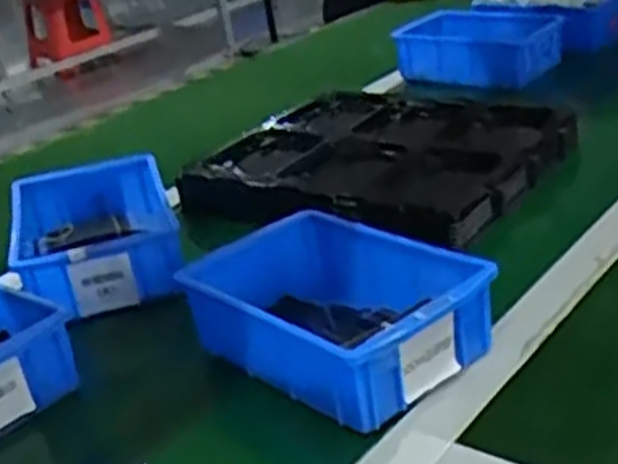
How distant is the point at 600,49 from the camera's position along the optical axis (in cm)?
127.4

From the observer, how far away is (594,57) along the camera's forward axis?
1.270 m

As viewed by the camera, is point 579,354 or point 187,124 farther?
point 187,124

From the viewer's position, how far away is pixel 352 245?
692mm

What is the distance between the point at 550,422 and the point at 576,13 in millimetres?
890

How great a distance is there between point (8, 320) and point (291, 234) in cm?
22.3

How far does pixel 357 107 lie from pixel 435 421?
58.9 cm

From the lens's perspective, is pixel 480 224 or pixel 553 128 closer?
pixel 480 224

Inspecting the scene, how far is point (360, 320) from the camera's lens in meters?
0.658

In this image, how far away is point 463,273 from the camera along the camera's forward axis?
1.970ft

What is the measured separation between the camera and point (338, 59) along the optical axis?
149.0cm

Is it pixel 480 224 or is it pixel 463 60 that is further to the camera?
pixel 463 60

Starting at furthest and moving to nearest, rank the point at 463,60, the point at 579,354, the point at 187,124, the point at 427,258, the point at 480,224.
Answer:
1. the point at 187,124
2. the point at 463,60
3. the point at 480,224
4. the point at 427,258
5. the point at 579,354

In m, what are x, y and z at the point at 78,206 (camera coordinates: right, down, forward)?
(-0.226, -0.025, 0.915)

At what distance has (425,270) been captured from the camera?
2.071ft

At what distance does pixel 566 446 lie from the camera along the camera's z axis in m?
0.506

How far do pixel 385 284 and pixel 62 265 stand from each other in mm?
260

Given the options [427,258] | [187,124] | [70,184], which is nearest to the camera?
[427,258]

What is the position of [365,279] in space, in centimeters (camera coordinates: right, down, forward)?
(4.2, 3.6, 68.2)

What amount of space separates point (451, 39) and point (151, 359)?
673mm

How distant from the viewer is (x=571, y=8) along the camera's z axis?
1.277m

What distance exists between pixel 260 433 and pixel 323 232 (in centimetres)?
16.0

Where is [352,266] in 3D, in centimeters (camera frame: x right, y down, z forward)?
(3.3, 2.6, 69.2)
